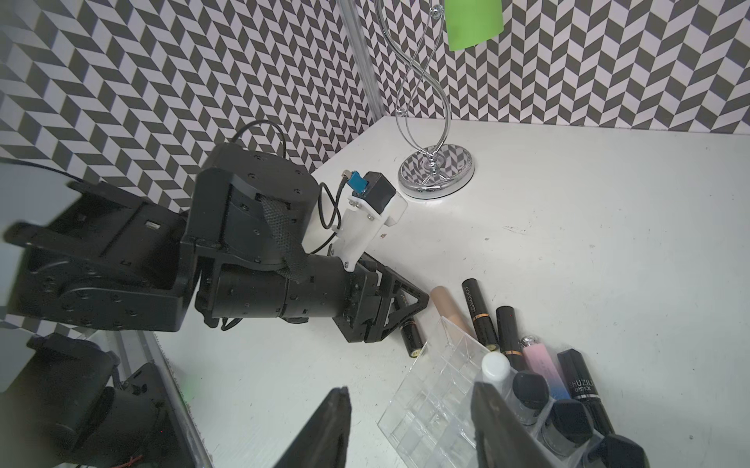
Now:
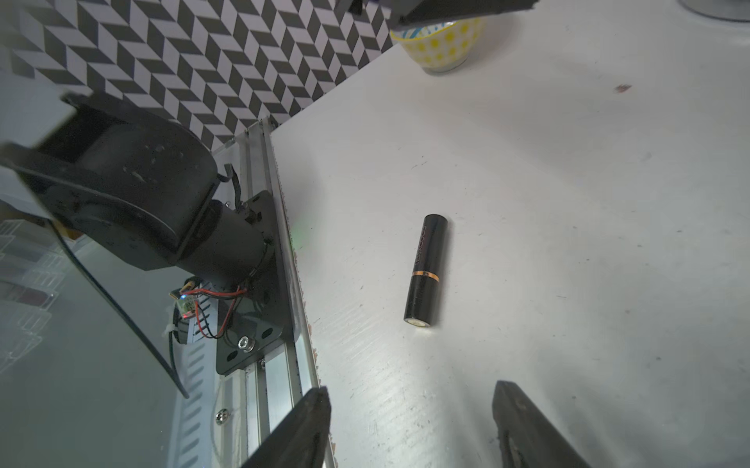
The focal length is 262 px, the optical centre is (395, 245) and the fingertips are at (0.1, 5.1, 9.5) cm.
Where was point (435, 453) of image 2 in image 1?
out of view
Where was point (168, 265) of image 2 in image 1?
[60, 462]
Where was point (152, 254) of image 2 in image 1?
[51, 456]
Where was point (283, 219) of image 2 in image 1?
[170, 381]
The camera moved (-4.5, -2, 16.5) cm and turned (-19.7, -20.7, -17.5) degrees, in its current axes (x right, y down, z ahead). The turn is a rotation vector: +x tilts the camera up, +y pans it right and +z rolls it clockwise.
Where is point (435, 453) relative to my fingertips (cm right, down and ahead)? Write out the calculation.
Same point in image 1: out of view, so can't triangulate
Depth by eye ~ 14.8 cm
Right of the camera ~ 2.2 cm
Down from the camera ~ 11.0 cm
Offset = (right, down, depth) - fingertips = (2.2, 11.0, 14.8) - (0.1, 5.1, 9.5) = (2.1, 5.9, 5.3) cm
Between the fingers? no
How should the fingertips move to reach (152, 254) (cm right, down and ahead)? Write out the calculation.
Same point in image 1: (51, 456)
Lens distortion: small
Without the rotation = (51, 456) rotated by (19.7, 20.7, 17.5) degrees = (234, 244)
Shift in x = 234 - 152 = 82 px
Pixels from centre = 234 - 395 = -161 px
Depth = (focal length * move right - pixels from centre * move ahead) / shift = (262 * (-4.5) - (-161) * 16.5) / 82 = (-1179 - (-2656.5)) / 82 = 1477.5 / 82 = 18.0 cm
Right of the camera ~ -16.9 cm
Down from the camera ~ 0.6 cm
Offset = (right, down, depth) - fingertips = (-16.9, 0.6, 18.0) - (0.1, 5.1, 9.5) = (-17.0, -4.5, 8.5) cm
Between the fingers? no
